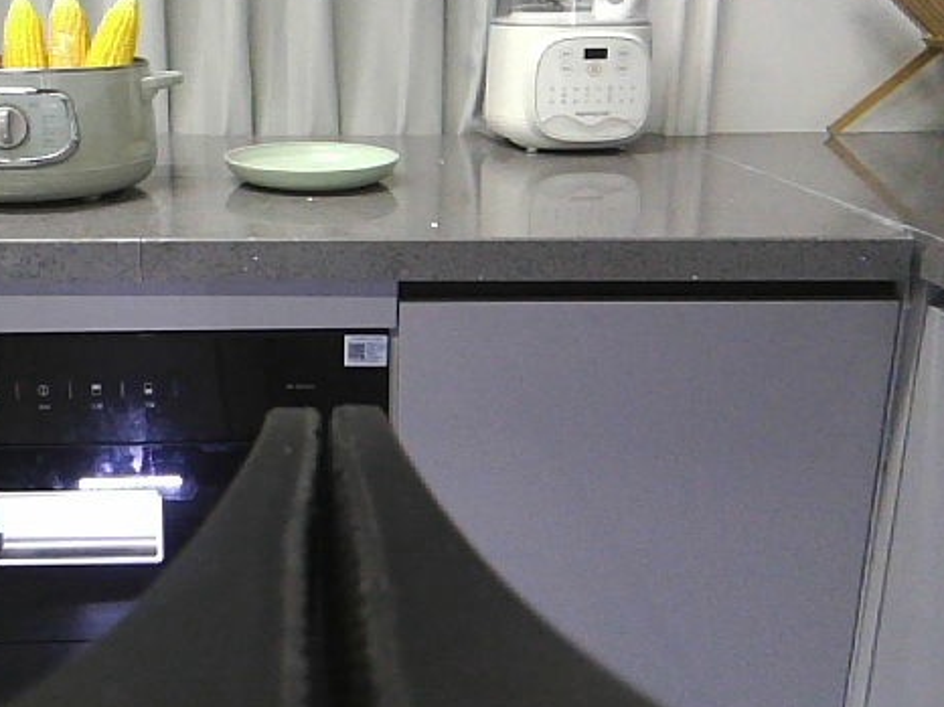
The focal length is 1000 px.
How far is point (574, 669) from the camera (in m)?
0.068
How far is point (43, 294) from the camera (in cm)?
89.1
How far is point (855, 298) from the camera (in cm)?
92.0
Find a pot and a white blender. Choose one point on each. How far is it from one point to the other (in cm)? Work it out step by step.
Pot: at (1, 134), depth: about 93.1 cm
White blender: at (568, 49), depth: about 126.8 cm
Difference in the image plane: about 62.0 cm
Depth difference = 126.8 - 93.1 = 33.7 cm
Straight-line distance = sqrt(difference in the image plane^2 + depth difference^2) = sqrt(62.0^2 + 33.7^2) = 70.6 cm
